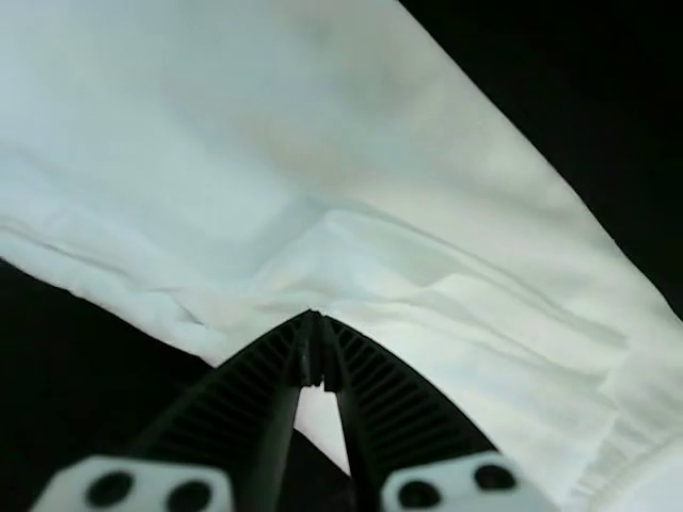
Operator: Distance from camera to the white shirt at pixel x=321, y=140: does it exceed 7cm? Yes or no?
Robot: Yes.
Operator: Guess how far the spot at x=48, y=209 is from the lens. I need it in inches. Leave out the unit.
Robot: 6.4
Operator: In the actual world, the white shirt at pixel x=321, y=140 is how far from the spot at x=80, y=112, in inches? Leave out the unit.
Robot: 3.1
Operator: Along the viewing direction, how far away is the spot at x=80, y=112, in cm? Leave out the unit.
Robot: 15.7
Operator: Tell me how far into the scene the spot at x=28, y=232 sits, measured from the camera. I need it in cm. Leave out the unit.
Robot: 16.4
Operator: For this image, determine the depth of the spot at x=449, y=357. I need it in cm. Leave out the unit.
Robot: 17.5
